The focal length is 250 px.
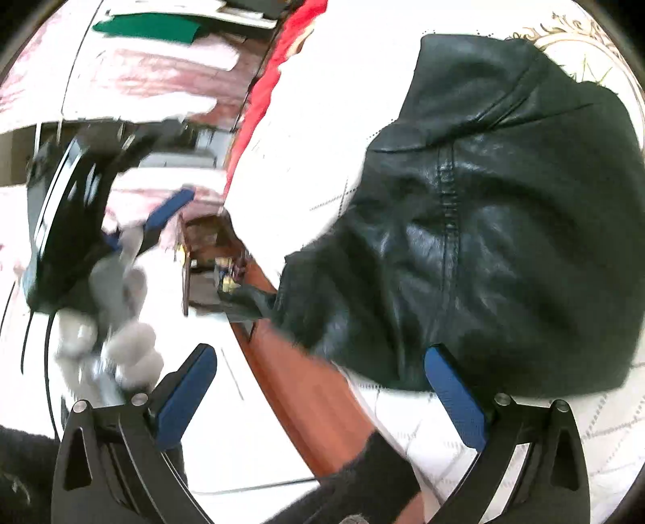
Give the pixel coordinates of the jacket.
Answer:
(503, 225)

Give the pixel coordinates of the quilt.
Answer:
[315, 120]

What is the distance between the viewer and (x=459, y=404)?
0.075 meters

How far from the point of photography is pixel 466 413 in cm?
6.9
